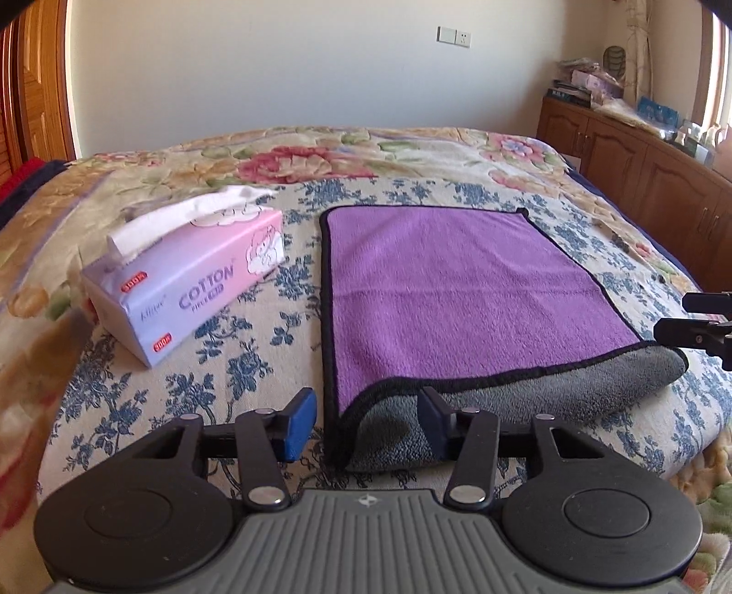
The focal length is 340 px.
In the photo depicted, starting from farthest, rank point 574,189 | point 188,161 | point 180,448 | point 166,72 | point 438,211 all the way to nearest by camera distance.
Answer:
point 166,72 > point 574,189 > point 188,161 > point 438,211 > point 180,448

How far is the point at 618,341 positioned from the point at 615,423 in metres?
0.09

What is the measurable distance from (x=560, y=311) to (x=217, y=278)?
28.2cm

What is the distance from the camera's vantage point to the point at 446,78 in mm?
1333

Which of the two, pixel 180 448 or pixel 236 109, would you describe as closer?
pixel 180 448

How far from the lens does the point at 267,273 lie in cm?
28.8

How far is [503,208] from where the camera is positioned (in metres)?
0.47

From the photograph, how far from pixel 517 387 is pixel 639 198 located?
4.549 ft

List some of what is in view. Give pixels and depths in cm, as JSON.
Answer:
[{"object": "bed", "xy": [457, 155], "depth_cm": 72.5}]

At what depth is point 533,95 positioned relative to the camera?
4.619ft

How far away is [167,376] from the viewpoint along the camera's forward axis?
7.59 inches

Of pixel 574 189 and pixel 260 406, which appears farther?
pixel 574 189

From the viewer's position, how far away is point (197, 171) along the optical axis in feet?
1.89

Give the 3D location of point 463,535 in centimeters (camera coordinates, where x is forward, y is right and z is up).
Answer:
(4.8, 1.6, -3.8)

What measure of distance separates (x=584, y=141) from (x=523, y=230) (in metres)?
1.38

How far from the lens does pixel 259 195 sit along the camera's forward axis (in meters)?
0.24

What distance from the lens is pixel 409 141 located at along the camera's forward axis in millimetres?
763

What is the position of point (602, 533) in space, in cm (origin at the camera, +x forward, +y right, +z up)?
(4.1, 4.2, -3.9)
